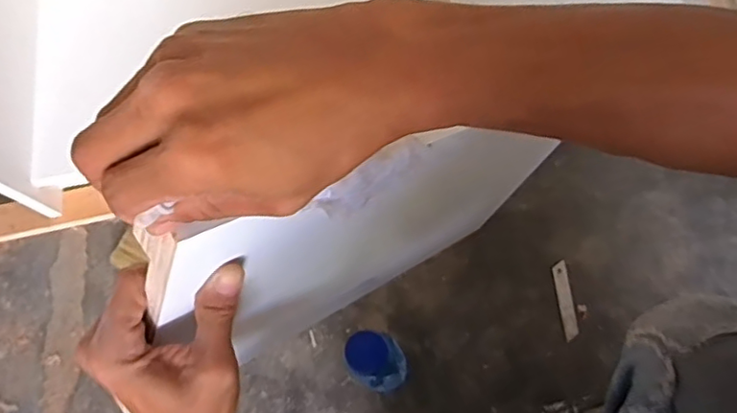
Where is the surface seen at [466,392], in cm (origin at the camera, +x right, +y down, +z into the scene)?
(12.5, 23.6, 72.3)

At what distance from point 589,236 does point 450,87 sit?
0.593 meters

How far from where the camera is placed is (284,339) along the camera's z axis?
2.538 feet

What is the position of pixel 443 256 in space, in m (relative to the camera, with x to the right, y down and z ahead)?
(0.103, 0.068, 0.788)

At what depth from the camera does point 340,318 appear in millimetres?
784

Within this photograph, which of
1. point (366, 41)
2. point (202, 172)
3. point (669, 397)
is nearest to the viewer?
point (202, 172)

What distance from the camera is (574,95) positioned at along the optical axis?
0.241m

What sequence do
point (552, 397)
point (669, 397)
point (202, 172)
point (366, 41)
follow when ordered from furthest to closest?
point (552, 397) > point (669, 397) > point (366, 41) > point (202, 172)

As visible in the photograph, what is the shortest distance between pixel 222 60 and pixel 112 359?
0.194 meters

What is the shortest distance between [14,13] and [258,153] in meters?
0.882

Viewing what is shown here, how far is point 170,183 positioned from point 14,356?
0.761 metres

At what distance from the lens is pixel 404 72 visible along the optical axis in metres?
0.233

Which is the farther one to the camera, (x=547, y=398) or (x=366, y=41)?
(x=547, y=398)

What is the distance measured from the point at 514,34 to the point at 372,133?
7.0 centimetres

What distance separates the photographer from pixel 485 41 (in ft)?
0.771

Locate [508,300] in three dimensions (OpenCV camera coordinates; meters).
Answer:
(0.186, 0.125, 0.761)

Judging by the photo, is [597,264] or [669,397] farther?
[597,264]

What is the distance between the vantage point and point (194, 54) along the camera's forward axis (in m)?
0.223

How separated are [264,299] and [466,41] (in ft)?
1.131

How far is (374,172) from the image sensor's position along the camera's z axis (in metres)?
0.362

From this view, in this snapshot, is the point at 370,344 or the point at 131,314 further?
the point at 370,344

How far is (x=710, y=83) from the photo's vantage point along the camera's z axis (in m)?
0.236

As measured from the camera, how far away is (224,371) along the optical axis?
13.39 inches
